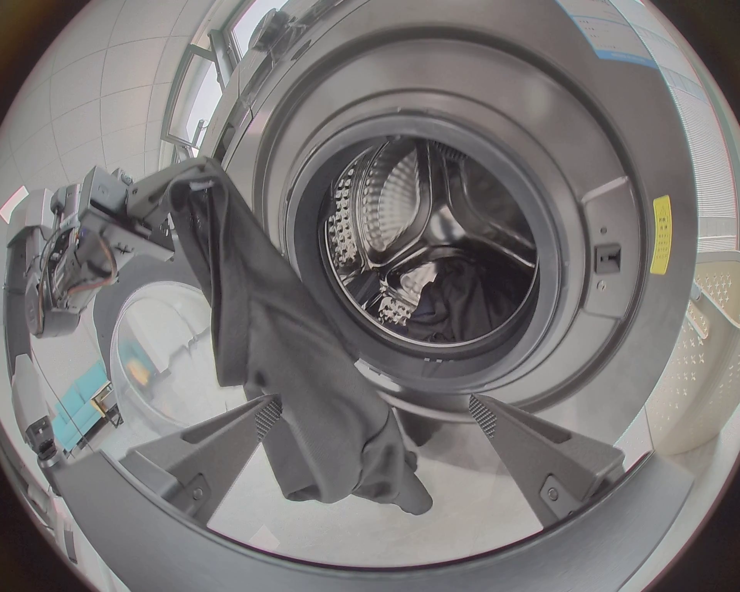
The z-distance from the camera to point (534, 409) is 0.17 metres.
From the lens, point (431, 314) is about 0.37 metres away.
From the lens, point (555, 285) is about 0.12 metres away.
